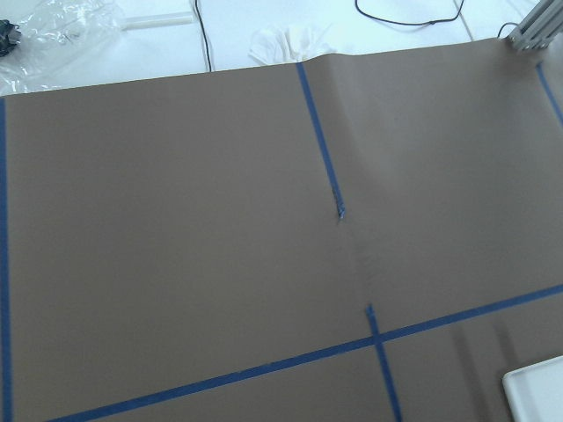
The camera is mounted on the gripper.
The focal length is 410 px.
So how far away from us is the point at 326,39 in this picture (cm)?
75.4 cm
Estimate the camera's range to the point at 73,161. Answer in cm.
50.9 cm
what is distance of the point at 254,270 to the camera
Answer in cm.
49.7 cm
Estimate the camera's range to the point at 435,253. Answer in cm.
53.8 cm
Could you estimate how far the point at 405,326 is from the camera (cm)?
50.1 cm
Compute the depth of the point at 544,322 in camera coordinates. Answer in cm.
52.8 cm
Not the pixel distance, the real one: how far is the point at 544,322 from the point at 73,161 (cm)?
63.4 cm
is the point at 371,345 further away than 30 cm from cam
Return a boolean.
True
